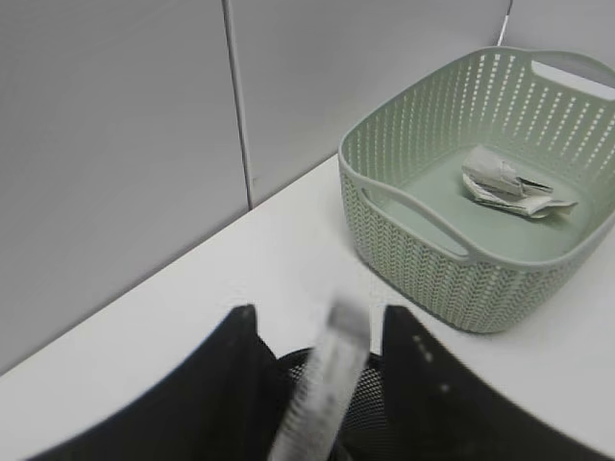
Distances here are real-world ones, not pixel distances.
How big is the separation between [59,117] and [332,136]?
0.785 feet

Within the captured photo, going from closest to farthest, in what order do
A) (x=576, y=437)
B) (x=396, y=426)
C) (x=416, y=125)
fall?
(x=396, y=426)
(x=576, y=437)
(x=416, y=125)

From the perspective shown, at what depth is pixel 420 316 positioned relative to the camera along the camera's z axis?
308 millimetres

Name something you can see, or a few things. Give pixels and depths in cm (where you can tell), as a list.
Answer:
- waste paper (508,182): 35.2 cm
- blurred white-grey eraser (327,378)

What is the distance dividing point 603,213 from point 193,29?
0.293m

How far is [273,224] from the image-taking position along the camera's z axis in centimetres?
37.2

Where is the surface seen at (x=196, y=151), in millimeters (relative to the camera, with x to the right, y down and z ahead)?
(-74, -42, 317)

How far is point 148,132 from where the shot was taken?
28.3 centimetres

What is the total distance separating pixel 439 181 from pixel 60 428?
31.7 centimetres

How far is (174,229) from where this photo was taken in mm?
336

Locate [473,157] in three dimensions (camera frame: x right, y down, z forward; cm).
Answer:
(12.7, -4.3, 36.3)

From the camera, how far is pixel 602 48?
20.09 inches

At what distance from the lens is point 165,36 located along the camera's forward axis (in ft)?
0.857

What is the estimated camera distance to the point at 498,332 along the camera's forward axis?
0.299 metres

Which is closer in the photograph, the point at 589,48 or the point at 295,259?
the point at 295,259

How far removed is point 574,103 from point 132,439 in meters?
0.393

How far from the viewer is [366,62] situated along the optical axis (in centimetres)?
41.2

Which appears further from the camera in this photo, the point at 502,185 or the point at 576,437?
the point at 502,185
